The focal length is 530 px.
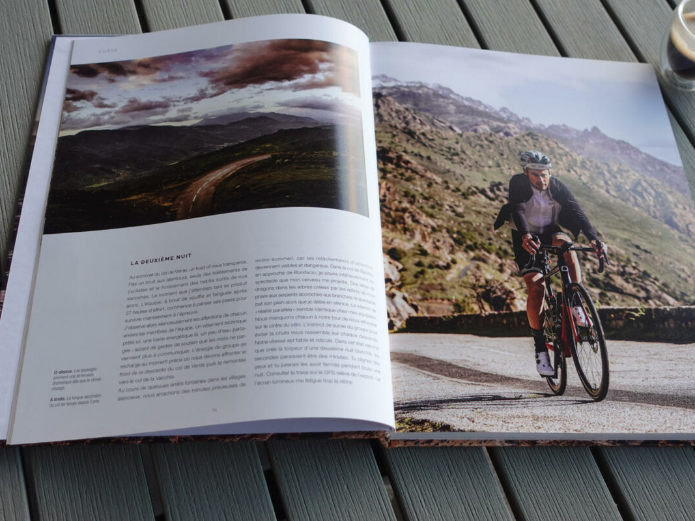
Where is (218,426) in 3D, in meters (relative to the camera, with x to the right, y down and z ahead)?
(-0.09, 0.12, 0.39)

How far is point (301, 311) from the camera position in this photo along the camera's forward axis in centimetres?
40

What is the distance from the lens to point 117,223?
0.45m

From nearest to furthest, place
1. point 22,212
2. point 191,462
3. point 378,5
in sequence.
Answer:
point 191,462
point 22,212
point 378,5

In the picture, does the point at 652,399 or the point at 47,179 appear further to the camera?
the point at 47,179

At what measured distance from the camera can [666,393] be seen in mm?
408

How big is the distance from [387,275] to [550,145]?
224 millimetres

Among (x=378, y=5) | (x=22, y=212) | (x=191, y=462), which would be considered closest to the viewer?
(x=191, y=462)

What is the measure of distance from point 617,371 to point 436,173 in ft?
0.76

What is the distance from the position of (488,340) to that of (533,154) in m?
0.20

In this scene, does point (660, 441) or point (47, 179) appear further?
point (47, 179)

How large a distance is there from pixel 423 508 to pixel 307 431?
10cm

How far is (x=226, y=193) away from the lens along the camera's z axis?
45 cm

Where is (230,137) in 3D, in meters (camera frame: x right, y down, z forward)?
(-0.10, -0.11, 0.47)

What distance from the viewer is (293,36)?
499mm

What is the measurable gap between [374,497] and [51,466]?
237 millimetres

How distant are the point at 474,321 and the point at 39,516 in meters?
0.36

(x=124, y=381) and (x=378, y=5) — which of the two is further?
(x=378, y=5)

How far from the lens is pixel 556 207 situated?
19.3 inches

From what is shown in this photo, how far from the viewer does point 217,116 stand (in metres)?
0.49

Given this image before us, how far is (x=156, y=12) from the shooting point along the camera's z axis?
22.2 inches

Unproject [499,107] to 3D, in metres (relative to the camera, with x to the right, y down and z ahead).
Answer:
(0.16, -0.16, 0.54)

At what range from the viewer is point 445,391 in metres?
0.41
